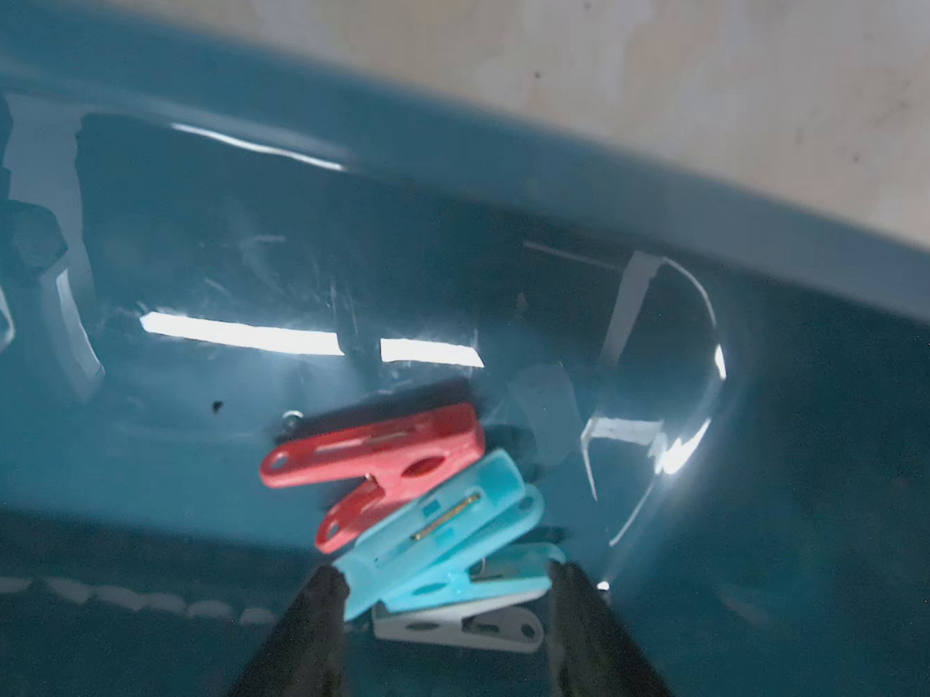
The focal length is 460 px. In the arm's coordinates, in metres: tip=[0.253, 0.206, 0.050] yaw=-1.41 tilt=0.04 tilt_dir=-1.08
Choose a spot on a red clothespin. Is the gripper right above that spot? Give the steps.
Red clothespin: pixel (415, 450)
Where the gripper would land: (450, 471)
Gap right in the image ≈ -0.009 m
Gap up in the image ≈ 0.007 m
Image right, in the arm's axes = (cos(yaw), sin(yaw)) = (cos(-1.41), sin(-1.41)) = (0.160, -0.987)
Image up, in the arm's axes = (-sin(yaw), cos(yaw)) = (0.987, 0.160)
Move = gap right * image right + gap up * image up = -0.009 * (0.160, -0.987) + 0.007 * (0.987, 0.160) = (0.005, 0.010) m
Target = tip + move = (0.253, 0.206) + (0.005, 0.010) = (0.258, 0.216) m
Distance to move = sqrt(0.005^2 + 0.010^2) = 0.011 m
Lined up (within 0.02 m)? 0.011 < 0.02, so yes
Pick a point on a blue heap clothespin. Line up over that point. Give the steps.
Blue heap clothespin: pixel (425, 546)
Where the gripper would land: (450, 471)
Gap right in the image ≈ -0.007 m
Gap up in the image ≈ -0.022 m
Image right, in the arm's axes = (cos(yaw), sin(yaw)) = (cos(-1.41), sin(-1.41)) = (0.160, -0.987)
Image up, in the arm's axes = (-sin(yaw), cos(yaw)) = (0.987, 0.160)
Move = gap right * image right + gap up * image up = -0.007 * (0.160, -0.987) + (-0.022) * (0.987, 0.160) = (-0.023, 0.003) m
Target = tip + move = (0.253, 0.206) + (-0.023, 0.003) = (0.230, 0.209) m
Distance to move = sqrt((-0.023)^2 + 0.003^2) = 0.023 m
Lined up to begin with (within 0.02 m)? 0.023 >= 0.02, so no
